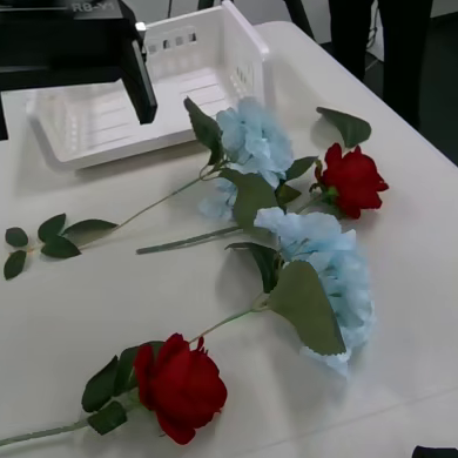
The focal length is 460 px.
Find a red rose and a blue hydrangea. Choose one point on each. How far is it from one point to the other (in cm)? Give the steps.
Red rose: at (183, 389), depth ~ 37.7 cm
Blue hydrangea: at (345, 278), depth ~ 41.1 cm
Difference across the image ~ 16.8 cm
Depth difference = 41.1 - 37.7 = 3.4 cm
Distance = sqrt(difference across the image**2 + depth difference**2) = sqrt(16.8**2 + 3.4**2) = 17.1 cm
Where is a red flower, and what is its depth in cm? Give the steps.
Location: (357, 182)
Edge pixels: (329, 148), (374, 208)
Size in the image = sqrt((374 - 329)**2 + (208 - 148)**2) = 75 px
Real size ~ 9.1 cm
Depth = focal length * real size / size in the image = 460 * 9.1 / 75 = 55.8 cm
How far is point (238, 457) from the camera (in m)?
0.390
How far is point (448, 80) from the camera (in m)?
2.041
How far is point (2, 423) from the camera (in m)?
0.451
